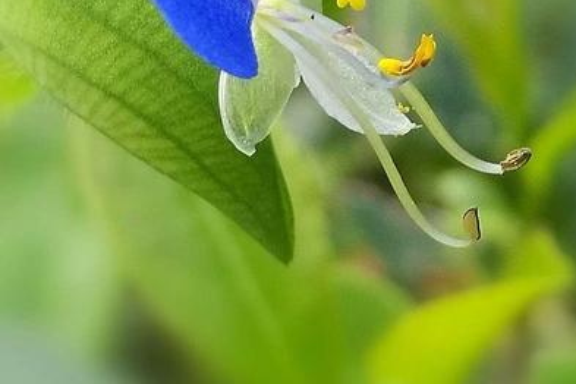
I need to know if the white flower part at (336, 68) is closer than 4 in to the camera.
yes
Does the point at (169, 222) or the long stamen at (414, 103) sit farther from the camera?
the point at (169, 222)
If I drew a straight line from the point at (208, 27) to the white flower part at (336, 68), how long would it be?
around 0.4 in
what is distance of the point at (257, 98) to the camera
around 3.1 in
Depth of the point at (208, 27) from the viewer?
around 2.9 in
I want to know how far the point at (163, 128) is from the long stamen at (414, 103).
around 0.4 in
What is the depth value of the point at (163, 128)?
around 3.1 in
